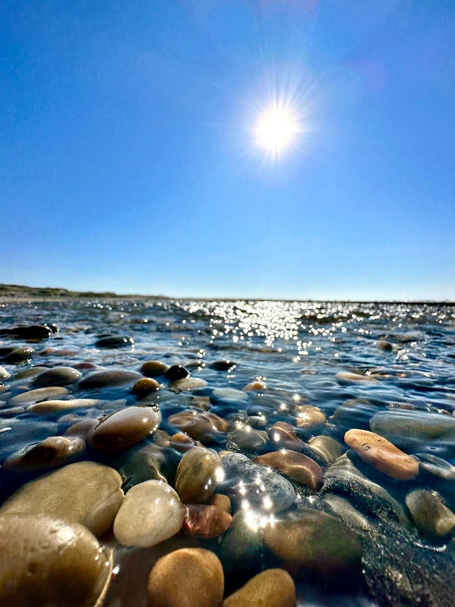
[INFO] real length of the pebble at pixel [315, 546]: 5.5 cm
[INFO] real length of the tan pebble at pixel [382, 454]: 6.5 cm
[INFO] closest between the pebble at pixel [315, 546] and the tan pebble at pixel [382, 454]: the pebble
